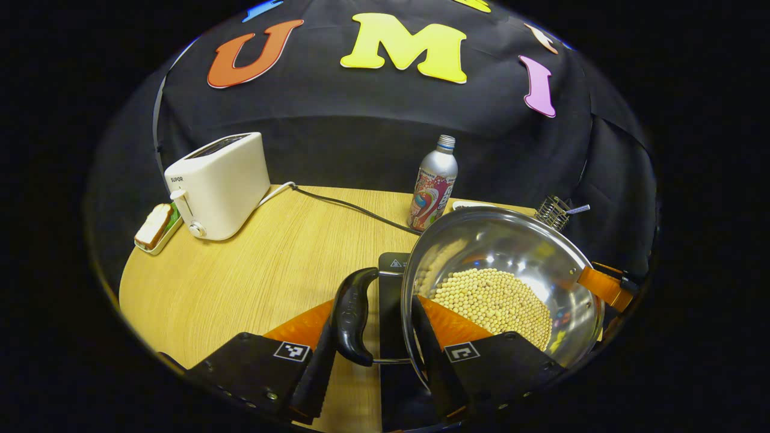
### Tell me the width of the bottle at (433, 183) in the real world.
Maybe 0.059m.

### Judging from the image, how far is the bottle at (433, 183) from the steel pot at (499, 246)?
Just about 0.144m.

